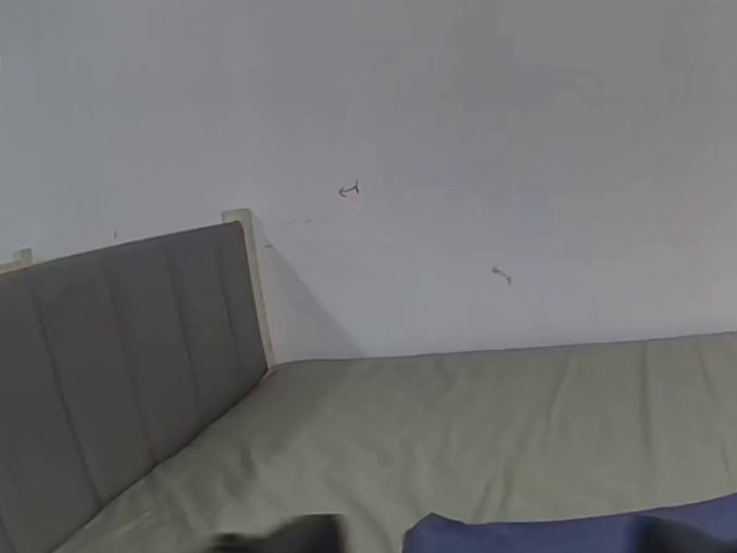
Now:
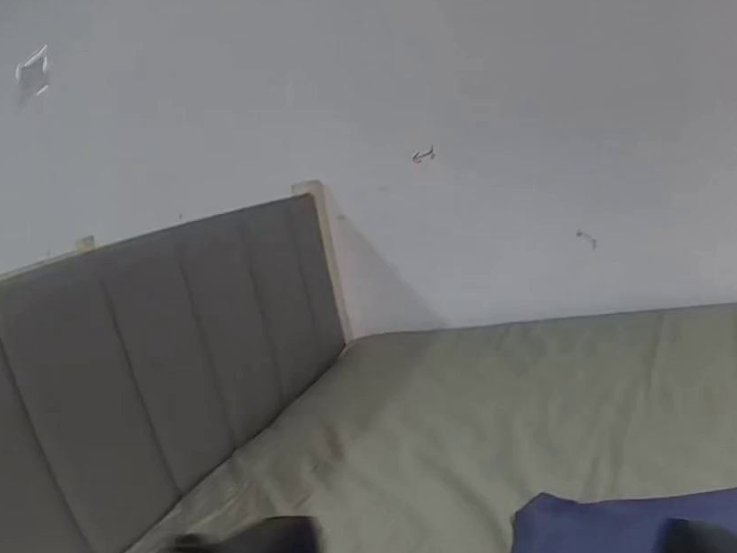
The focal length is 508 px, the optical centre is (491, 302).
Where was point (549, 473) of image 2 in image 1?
[443, 496]
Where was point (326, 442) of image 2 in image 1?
[240, 461]
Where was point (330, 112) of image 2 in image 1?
[263, 142]
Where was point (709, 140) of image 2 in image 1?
[624, 183]
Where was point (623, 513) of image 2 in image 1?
[508, 534]
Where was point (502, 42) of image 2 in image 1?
[430, 83]
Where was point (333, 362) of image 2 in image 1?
[254, 386]
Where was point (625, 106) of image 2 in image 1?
[544, 149]
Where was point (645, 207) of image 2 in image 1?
[559, 246]
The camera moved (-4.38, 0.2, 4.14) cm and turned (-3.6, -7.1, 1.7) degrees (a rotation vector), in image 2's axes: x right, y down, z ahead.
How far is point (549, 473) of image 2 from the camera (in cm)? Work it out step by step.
Match in image 1: (443, 496)
Lens distortion: too large to triangulate
Estimated depth ~ 56.4 cm
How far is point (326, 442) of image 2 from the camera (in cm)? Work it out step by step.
Match in image 1: (240, 461)
Lens distortion: too large to triangulate
Estimated depth ~ 70.7 cm
